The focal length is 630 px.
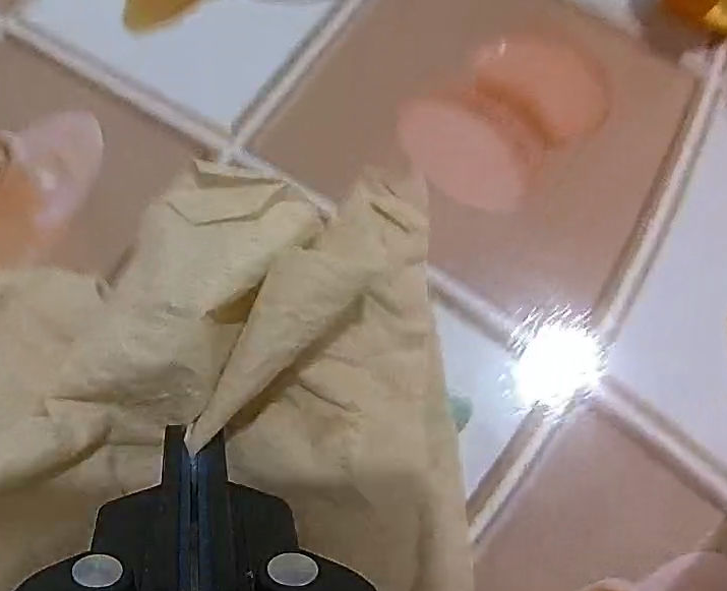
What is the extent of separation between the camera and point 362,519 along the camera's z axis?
0.104 m

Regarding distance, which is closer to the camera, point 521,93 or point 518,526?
point 518,526

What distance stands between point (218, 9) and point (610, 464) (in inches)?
5.29

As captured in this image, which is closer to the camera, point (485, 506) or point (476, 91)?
point (485, 506)

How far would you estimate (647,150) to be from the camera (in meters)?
0.124

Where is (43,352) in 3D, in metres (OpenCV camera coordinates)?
(-0.068, 0.013, 0.120)

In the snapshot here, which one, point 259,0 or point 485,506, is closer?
point 485,506

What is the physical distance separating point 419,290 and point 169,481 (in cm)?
5.6

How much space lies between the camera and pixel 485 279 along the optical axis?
0.118m

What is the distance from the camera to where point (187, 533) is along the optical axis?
0.284 feet

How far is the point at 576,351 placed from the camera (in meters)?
0.113

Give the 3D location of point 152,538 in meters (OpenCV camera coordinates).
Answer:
(-0.030, 0.036, 0.083)

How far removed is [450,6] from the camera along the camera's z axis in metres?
0.137

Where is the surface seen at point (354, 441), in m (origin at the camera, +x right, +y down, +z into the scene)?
(-0.001, 0.025, 0.107)

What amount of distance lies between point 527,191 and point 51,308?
0.342ft

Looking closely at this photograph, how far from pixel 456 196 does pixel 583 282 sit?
30 mm

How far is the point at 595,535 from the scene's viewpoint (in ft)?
0.340

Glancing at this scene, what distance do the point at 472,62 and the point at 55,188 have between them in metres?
0.100

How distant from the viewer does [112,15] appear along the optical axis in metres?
0.143

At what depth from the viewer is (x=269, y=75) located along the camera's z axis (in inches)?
5.29

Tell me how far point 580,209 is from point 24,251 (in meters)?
0.122
